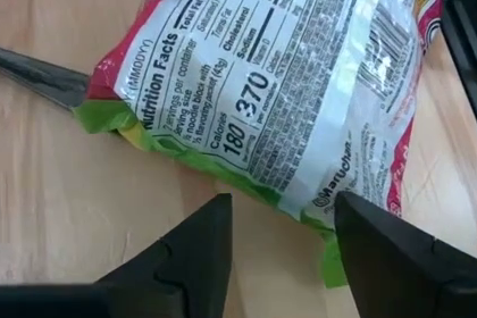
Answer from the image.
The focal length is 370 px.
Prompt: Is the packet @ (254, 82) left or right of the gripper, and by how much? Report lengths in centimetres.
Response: left 1.0

